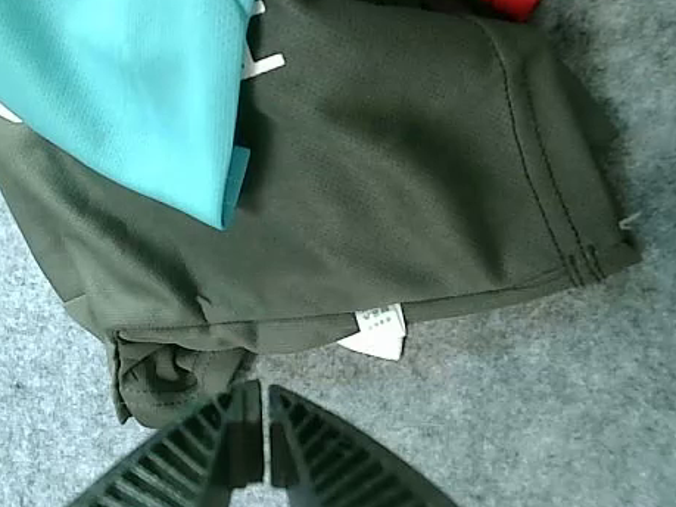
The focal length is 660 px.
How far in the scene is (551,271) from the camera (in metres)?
0.206

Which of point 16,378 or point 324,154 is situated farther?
point 16,378

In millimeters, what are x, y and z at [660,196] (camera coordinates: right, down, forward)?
(99, -17, 212)

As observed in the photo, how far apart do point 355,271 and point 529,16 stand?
103 mm

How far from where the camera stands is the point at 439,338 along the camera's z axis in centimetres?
23.6

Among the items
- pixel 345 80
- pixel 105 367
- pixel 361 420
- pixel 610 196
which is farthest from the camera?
pixel 105 367

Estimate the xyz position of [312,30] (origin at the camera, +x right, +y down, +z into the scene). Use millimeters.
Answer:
(-6, -56, 170)

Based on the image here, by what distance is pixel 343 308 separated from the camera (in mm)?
223

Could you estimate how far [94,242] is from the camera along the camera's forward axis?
24.1 centimetres

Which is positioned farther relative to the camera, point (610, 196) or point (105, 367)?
point (105, 367)

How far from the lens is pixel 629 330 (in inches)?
8.38

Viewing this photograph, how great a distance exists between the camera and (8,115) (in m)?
0.235

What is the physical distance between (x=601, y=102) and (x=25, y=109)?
180 millimetres

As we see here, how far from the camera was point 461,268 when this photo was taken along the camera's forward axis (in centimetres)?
20.8

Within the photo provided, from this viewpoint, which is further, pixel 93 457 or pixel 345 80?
pixel 93 457

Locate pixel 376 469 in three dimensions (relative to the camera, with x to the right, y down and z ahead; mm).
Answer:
(6, 35, 105)

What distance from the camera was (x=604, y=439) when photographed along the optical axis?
21.3 cm

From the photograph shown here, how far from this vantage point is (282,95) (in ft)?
0.587

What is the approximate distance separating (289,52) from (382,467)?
110mm

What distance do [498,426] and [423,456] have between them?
1.14 inches

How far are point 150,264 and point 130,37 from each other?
85 millimetres

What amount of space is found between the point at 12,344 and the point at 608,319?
0.267 meters

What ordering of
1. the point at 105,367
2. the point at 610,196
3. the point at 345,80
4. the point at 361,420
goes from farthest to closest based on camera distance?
the point at 105,367, the point at 361,420, the point at 610,196, the point at 345,80
